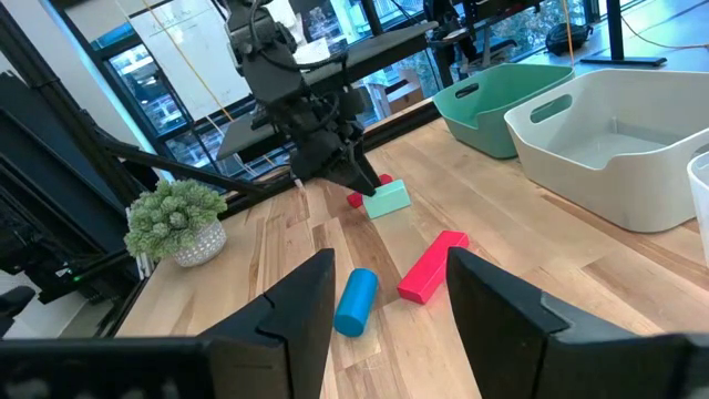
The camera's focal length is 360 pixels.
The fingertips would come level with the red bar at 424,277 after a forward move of 20.0 cm.
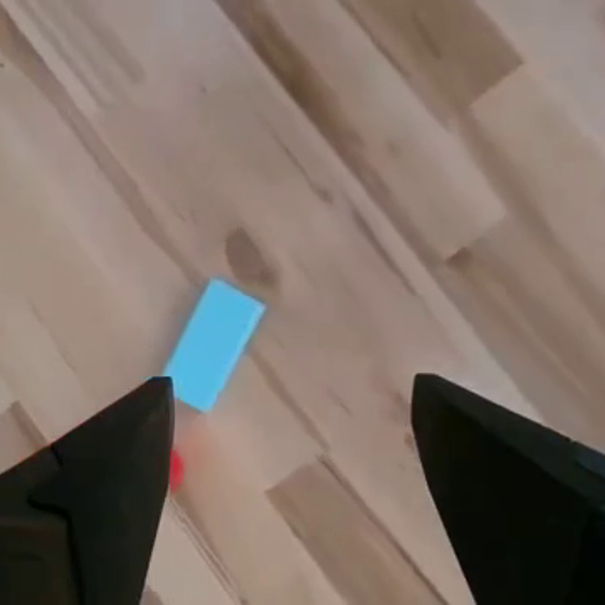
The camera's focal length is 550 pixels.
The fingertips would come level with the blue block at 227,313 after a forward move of 15.5 cm.
